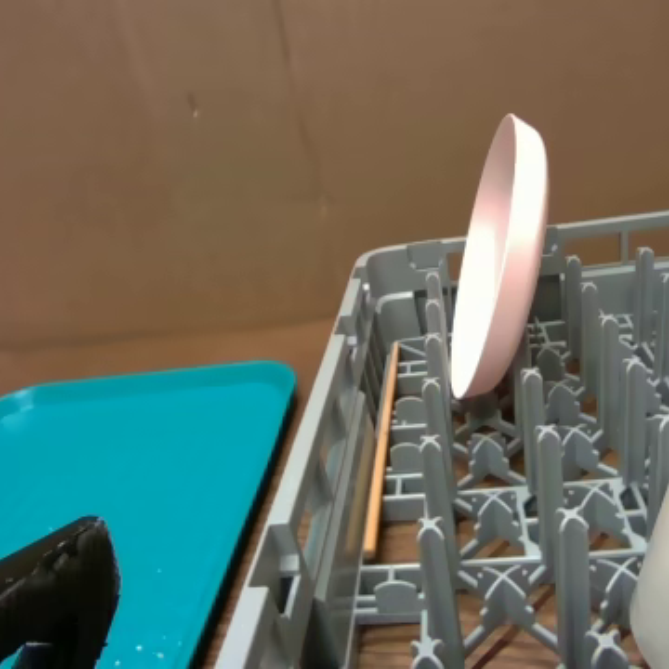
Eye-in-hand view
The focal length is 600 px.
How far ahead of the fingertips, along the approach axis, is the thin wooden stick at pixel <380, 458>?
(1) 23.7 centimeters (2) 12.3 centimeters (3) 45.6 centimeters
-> 1
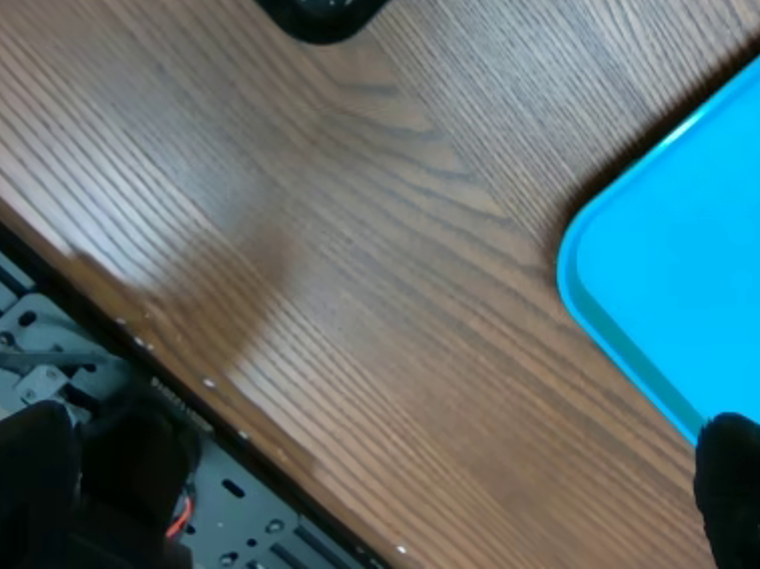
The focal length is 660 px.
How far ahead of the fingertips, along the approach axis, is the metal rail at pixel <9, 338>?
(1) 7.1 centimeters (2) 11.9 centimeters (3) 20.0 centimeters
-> 3
